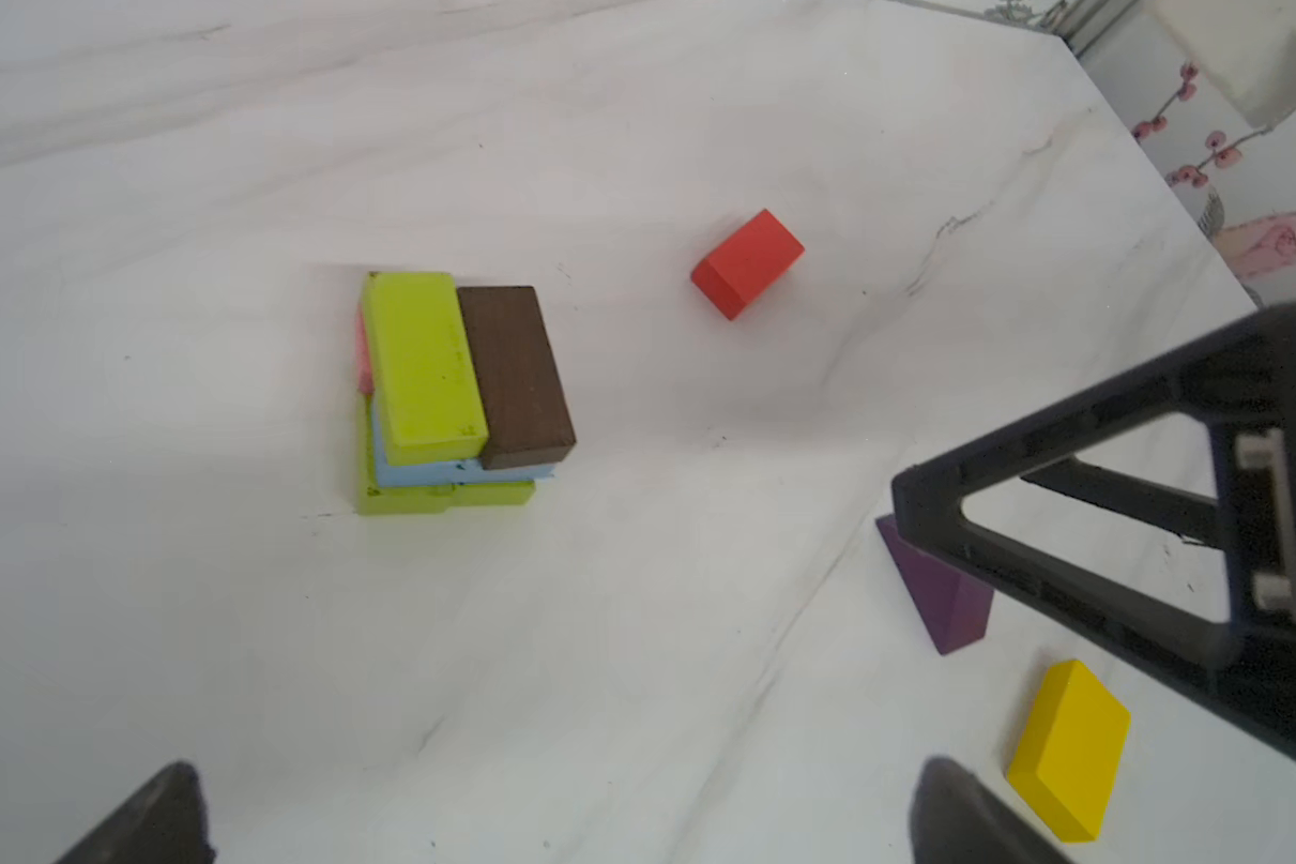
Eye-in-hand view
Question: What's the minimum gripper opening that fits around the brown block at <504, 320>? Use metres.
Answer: Approximately 0.028 m.

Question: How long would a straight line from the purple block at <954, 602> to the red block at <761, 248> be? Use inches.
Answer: The distance is about 6.8 in.

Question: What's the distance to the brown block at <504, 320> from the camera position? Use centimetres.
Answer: Roughly 25.0 cm.

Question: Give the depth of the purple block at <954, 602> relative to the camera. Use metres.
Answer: Approximately 0.296 m.

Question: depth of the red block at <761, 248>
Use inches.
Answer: It's about 14.3 in away.

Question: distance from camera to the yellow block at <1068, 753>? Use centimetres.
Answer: Somewhere near 28.4 cm.

